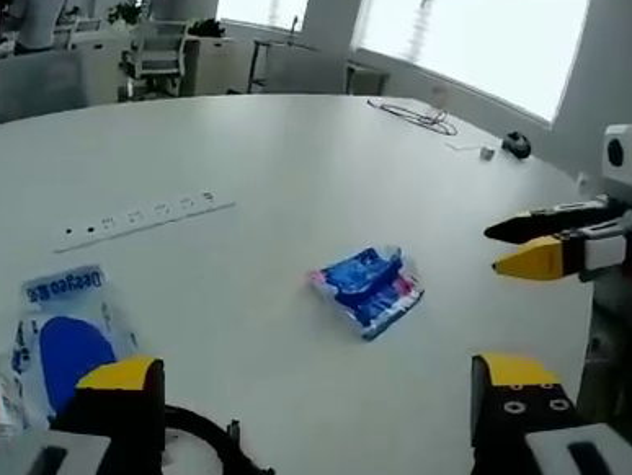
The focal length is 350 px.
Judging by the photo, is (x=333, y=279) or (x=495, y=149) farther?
(x=495, y=149)

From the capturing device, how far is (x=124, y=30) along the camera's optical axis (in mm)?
2365

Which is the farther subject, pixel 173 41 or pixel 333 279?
pixel 173 41

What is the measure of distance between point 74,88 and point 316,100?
0.87 meters

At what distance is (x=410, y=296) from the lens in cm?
43.1

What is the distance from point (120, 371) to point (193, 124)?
79.3 centimetres

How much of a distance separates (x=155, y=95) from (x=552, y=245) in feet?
11.83

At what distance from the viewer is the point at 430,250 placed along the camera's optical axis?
0.54 meters

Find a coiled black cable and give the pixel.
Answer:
(203,472)

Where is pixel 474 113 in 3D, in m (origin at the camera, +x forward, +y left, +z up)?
(2.068, -1.089, 0.833)

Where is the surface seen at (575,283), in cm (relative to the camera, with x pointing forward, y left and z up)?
(55.0, -52.5, -10.5)

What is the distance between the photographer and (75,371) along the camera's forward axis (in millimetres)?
231

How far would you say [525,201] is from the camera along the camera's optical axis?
33.92 inches

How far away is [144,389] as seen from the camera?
0.270 feet

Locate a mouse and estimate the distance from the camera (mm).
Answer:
(515,146), 1331 mm

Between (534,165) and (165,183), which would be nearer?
(165,183)

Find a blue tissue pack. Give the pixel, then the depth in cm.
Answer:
(368,288), 39.8 cm

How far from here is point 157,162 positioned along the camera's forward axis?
0.58 metres

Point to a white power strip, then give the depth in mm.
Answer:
[142,219], 440 mm

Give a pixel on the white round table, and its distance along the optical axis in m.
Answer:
(276, 165), 0.675 m

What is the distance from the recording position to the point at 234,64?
10.249 ft

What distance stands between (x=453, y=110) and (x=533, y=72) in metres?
0.66

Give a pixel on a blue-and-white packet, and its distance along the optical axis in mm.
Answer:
(67, 337), 252 mm
